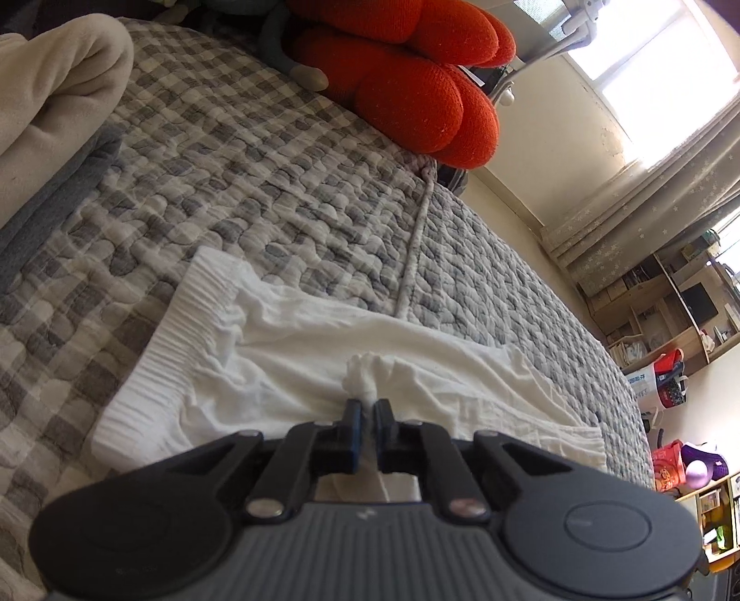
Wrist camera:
I'd like the distance from the camera to the spot at 451,323.
Somewhere near 25.7 cm.
I'd like the distance from the camera to the white fabric at 366,375.
Somewhere near 15.3 cm.
I'd like the distance from the camera to the spot at 410,43.
Somewhere near 34.3 cm.
I'd like the distance from the camera to the spot at 399,90.
Somewhere near 34.7 cm.
I'd like the distance from the camera to the spot at 177,173.
Somewhere near 19.7 cm.
